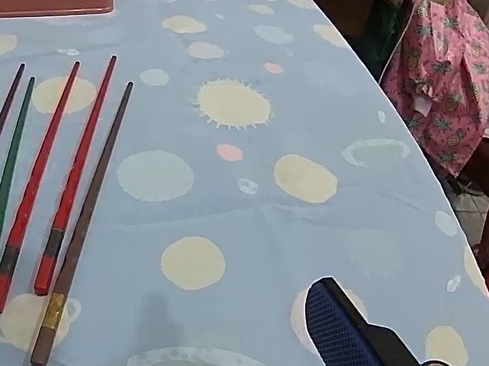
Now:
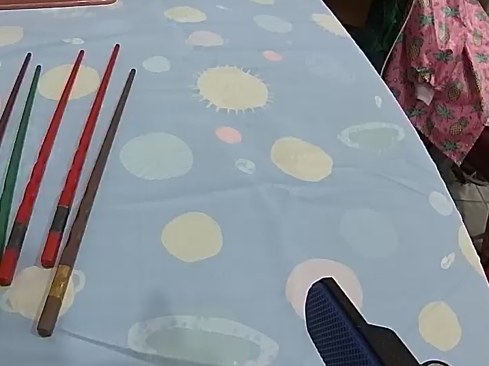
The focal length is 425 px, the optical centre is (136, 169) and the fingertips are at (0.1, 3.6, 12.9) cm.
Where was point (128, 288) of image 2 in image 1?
[125, 317]
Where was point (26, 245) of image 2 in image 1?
[19, 270]
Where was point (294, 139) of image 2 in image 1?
[297, 156]
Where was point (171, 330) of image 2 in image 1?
[171, 362]
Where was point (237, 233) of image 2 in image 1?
[240, 257]
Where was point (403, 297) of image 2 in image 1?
[408, 317]
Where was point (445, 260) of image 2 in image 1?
[451, 282]
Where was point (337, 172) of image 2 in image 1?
[341, 191]
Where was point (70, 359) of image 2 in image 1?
out of view
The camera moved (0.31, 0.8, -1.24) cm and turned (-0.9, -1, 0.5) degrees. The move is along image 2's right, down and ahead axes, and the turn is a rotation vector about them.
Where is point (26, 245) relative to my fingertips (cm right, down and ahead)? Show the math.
In image 1: (19, 270)
Lens distortion: small
Without the rotation = (19, 270) rotated by (0.9, 1, -0.5) degrees = (28, 264)
Shift in y = 264 - 245 = 19 px
Pixels from centre = 264 - 169 = 95 px
Depth = (focal length · move down - pixels from centre · move ahead) / shift = (425 · 0.8 - 95 · (-1.24)) / 19 = (340 - (-117.8)) / 19 = 457.8 / 19 = 24.1 cm
Right of the camera ≈ -6.4 cm
Down from the camera ≈ 4.5 cm
From the fingertips = (right, down, depth) - fingertips = (-6.4, 4.5, 24.1) - (0.1, 3.6, 12.9) = (-6.5, 0.9, 11.2) cm
Between the fingers? no
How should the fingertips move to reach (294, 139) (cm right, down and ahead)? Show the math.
In image 1: (297, 156)
Lens distortion: small
Without the rotation = (297, 156) rotated by (0.9, 1, -0.5) degrees = (305, 148)
Shift in x = 305 - 294 = 11 px
Pixels from centre = 305 - 136 = 169 px
Depth = (focal length · move right - pixels from centre · move ahead) / shift = (425 · 0.31 - 169 · (-1.24)) / 11 = (131.75 - (-209.56)) / 11 = 341.31 / 11 = 31.0 cm
Right of the camera ≈ 12.2 cm
Down from the camera ≈ -2.4 cm
From the fingertips = (right, down, depth) - fingertips = (12.2, -2.4, 31.0) - (0.1, 3.6, 12.9) = (12.1, -6.0, 18.1) cm
Between the fingers? no
